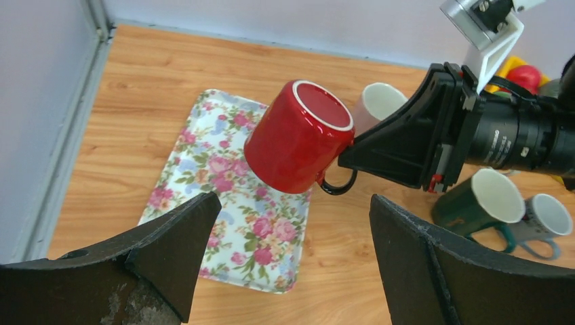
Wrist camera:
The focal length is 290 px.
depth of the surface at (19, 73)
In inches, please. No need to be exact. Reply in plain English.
The depth of the surface at (19, 73) is 14 in.
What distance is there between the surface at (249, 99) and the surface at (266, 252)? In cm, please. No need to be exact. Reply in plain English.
The surface at (266, 252) lies at a distance from the surface at (249, 99) of about 27 cm.
